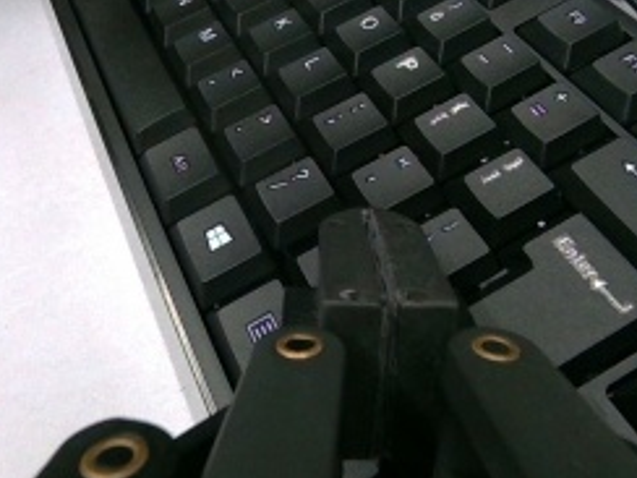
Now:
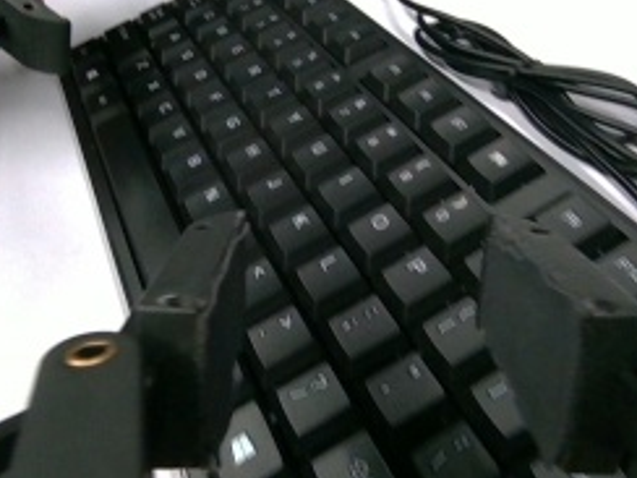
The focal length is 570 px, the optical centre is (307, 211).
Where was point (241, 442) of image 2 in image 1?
[217, 232]
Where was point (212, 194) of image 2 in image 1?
[185, 0]
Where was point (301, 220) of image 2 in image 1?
[283, 23]
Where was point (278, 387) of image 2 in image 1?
[257, 182]
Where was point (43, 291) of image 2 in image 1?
out of view
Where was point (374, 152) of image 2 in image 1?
out of view
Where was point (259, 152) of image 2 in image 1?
out of view
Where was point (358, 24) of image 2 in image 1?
out of view
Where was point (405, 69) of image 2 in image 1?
out of view
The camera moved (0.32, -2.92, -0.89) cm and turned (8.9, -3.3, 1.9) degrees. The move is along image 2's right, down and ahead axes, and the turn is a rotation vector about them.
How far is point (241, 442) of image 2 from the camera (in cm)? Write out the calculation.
Same point in image 1: (217, 232)
Lens distortion: small
Without the rotation = (217, 232) rotated by (-8.9, 3.3, -1.9) degrees = (251, 324)
Parallax in y = 324 − 442 = -118 px
Pixels from centre = 324 − 211 = 113 px
Depth = (focal length × move down − pixels from centre × move ahead) / parallax = (570 × (-2.92) − 113 × (-0.89)) / (-118) = (-1664.4 − (-100.57)) / (-118) = -1563.83 / (-118) = 13.3 cm
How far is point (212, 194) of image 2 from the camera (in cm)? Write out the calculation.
Same point in image 1: (185, 0)
Lens distortion: small
Without the rotation = (185, 0) rotated by (-8.9, 3.3, -1.9) degrees = (218, 101)
Parallax in y = 101 − 194 = -93 px
Pixels from centre = 101 − 211 = -110 px
Depth = (focal length × move down − pixels from centre × move ahead) / parallax = (570 × (-2.92) − (-110) × (-0.89)) / (-93) = (-1664.4 − 97.9) / (-93) = -1762.3 / (-93) = 18.9 cm
